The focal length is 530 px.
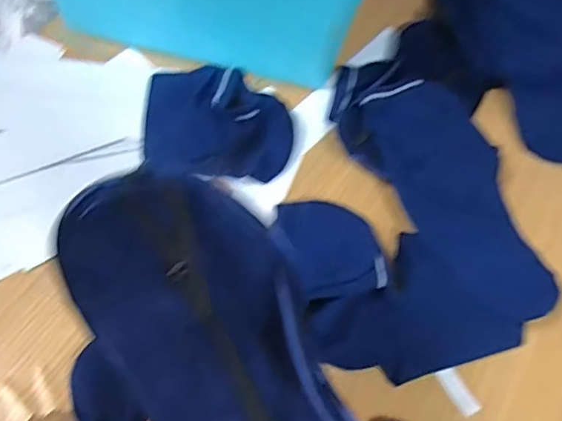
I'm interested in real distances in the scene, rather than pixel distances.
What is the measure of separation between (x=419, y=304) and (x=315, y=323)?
2.92 inches

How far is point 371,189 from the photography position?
419 millimetres

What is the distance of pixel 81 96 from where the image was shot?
433mm

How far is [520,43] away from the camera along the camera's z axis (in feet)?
1.445

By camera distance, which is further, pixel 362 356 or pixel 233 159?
pixel 233 159

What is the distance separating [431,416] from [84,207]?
276 mm

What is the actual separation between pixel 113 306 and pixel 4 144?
0.267m

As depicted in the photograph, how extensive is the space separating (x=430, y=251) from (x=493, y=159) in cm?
9.1

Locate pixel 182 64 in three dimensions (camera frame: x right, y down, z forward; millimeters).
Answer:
(-89, -131, 470)

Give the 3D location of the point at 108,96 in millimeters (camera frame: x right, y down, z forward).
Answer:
(-146, -96, 440)

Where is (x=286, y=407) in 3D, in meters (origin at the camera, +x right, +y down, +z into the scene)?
(0.002, 0.075, 0.200)

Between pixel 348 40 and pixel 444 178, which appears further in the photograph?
pixel 348 40

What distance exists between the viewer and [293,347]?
172 mm

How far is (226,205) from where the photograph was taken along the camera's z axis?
0.160m

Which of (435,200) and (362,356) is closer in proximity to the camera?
(362,356)

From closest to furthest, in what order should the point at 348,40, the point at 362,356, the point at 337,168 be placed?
the point at 362,356, the point at 337,168, the point at 348,40

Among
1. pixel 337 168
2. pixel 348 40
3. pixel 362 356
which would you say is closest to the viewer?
pixel 362 356

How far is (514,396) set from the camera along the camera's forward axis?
1.186 ft

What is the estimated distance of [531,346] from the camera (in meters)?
0.376

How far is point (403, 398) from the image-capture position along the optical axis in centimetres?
34.8

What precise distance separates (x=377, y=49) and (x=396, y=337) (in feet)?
0.856

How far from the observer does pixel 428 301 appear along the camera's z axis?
1.197 ft

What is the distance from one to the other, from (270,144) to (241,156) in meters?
0.027
